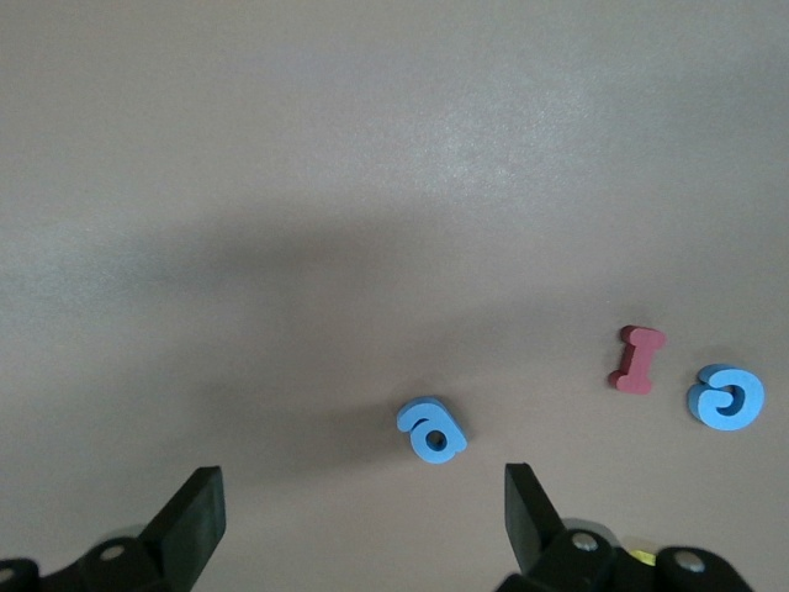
Input: Before grasping the blue letter at x=727, y=412, does the gripper need to go left? Return a boolean.
Output: False
Input: Is the gripper going to be short of the blue letter at x=727, y=412 even after moving 4 centimetres in the direction it points? Return a boolean.
Output: True
